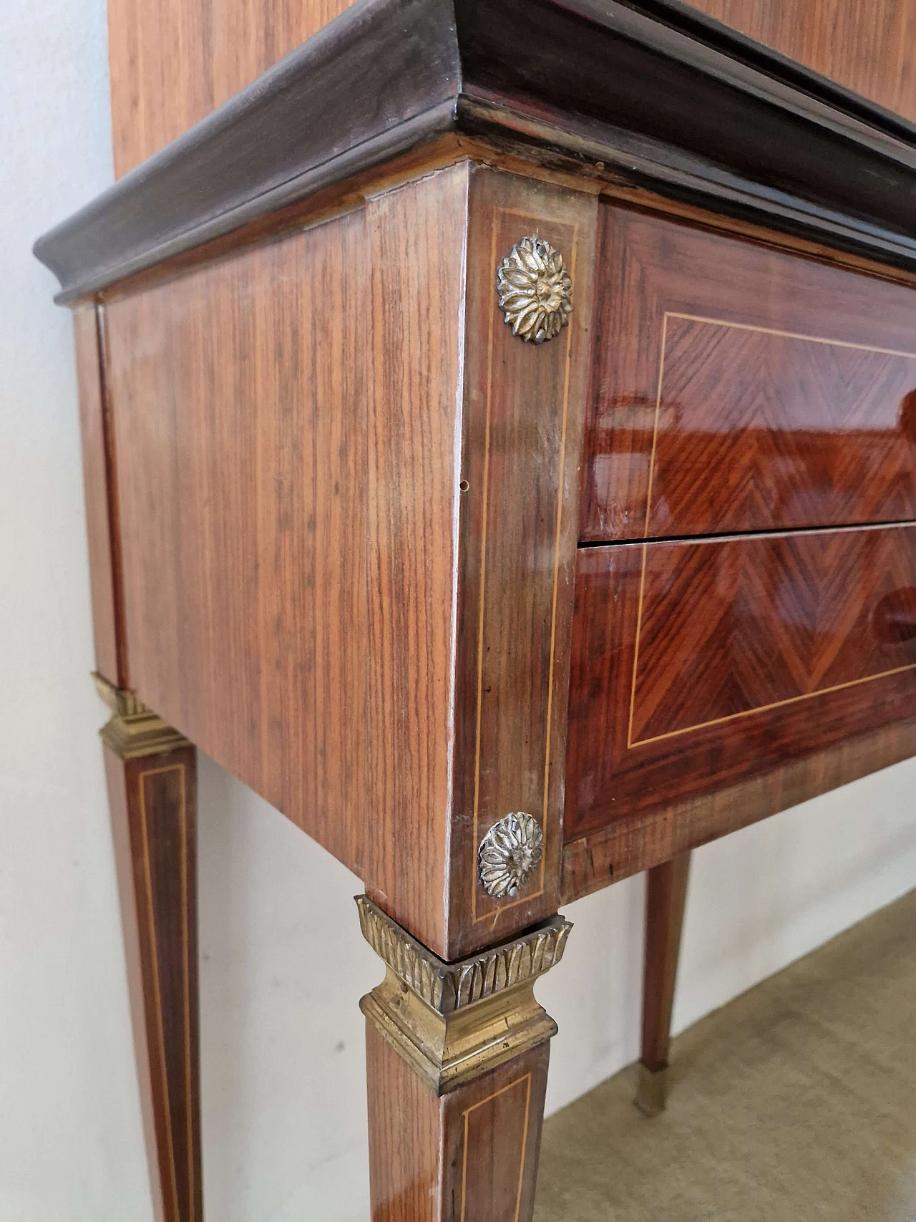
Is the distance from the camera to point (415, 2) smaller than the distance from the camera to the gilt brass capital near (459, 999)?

Yes.

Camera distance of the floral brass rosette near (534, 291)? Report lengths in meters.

0.363m.

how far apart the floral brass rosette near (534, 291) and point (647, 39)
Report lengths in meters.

0.080m.

